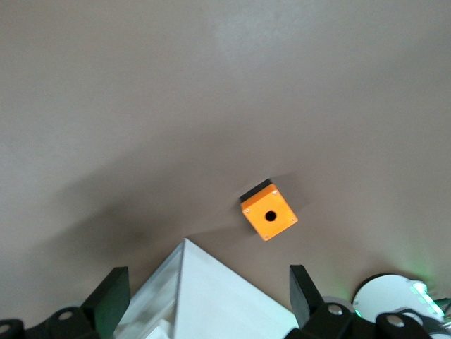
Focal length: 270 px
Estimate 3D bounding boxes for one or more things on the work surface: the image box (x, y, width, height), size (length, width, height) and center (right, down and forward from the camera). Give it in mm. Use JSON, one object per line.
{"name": "orange box", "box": [240, 179, 58, 62], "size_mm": [83, 75, 61], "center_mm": [78, 71, 518]}

